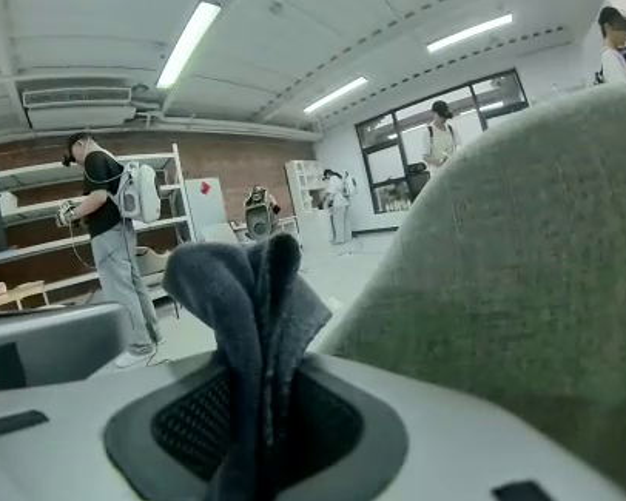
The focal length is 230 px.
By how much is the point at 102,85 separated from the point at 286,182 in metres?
3.784

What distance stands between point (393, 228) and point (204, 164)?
419.0 cm

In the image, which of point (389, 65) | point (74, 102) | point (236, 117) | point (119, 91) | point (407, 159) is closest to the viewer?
point (74, 102)

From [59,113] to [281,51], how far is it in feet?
9.478

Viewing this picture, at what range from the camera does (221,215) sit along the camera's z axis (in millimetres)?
3008

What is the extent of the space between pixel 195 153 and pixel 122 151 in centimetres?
118.6

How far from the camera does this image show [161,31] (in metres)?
1.407

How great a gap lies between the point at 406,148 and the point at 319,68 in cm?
260.6

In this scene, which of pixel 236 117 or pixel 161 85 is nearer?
pixel 161 85

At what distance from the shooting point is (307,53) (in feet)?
8.534

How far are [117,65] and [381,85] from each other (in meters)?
4.434

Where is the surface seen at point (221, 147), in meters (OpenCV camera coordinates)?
(-1.598, -1.881, 3.701)

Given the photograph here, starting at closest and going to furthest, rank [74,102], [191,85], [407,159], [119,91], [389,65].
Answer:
[74,102] → [119,91] → [191,85] → [389,65] → [407,159]

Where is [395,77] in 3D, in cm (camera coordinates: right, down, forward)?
(169.2, -317.0, 374.2)

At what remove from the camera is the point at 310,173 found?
5.165 m

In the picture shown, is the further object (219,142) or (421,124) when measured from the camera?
(421,124)

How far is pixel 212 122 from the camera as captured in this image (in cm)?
315.9

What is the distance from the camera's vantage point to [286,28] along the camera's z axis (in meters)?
2.017

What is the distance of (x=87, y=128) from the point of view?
6.261 ft

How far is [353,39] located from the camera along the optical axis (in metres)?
2.480

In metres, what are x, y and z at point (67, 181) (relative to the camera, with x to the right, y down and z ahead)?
(-3.055, -0.874, 1.823)

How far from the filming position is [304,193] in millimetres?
4971
